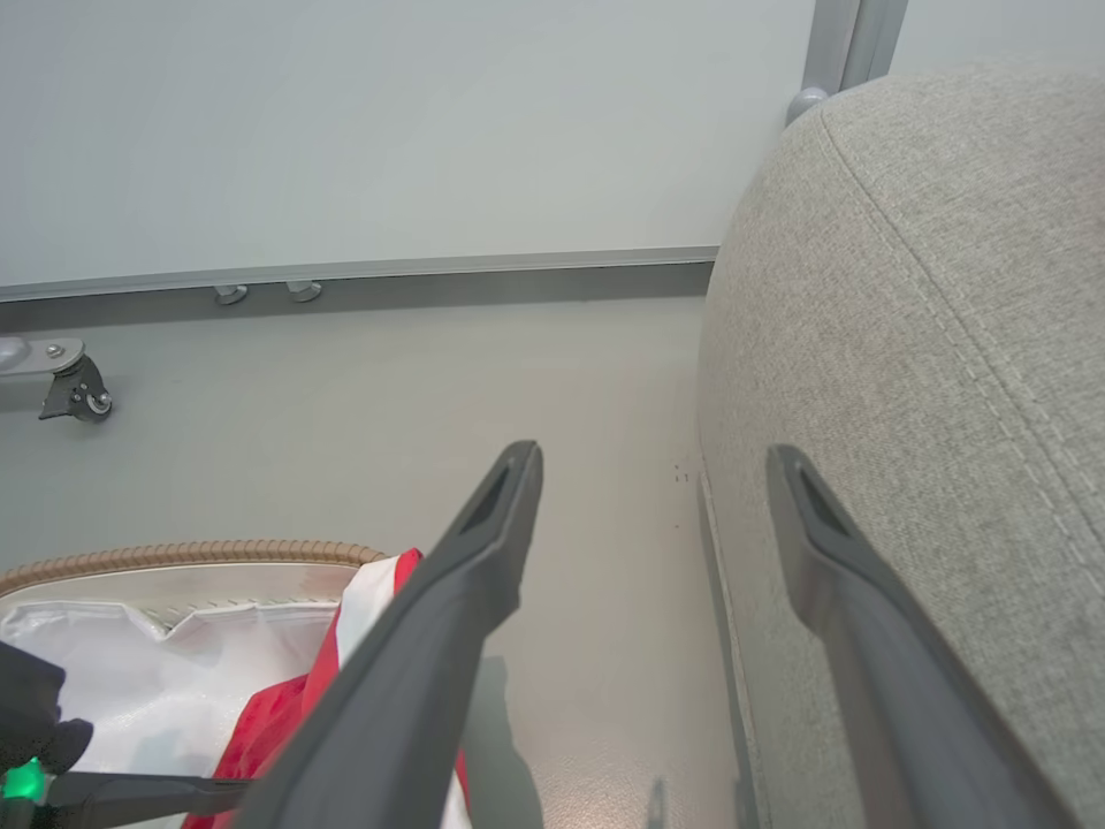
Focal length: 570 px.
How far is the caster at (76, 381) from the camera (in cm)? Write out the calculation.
Physical span ~ 5.8 cm
Edge pixels: (75, 417), (78, 359)
Span in the image = sqrt((78 - 75)**2 + (417 - 359)**2) = 58 px
Distance from the camera = focal length * physical span / span in the image = 570 * 5.8 / 58 = 57.0 cm
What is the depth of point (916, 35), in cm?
47.7
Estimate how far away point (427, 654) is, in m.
0.069
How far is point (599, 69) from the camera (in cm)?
47.9
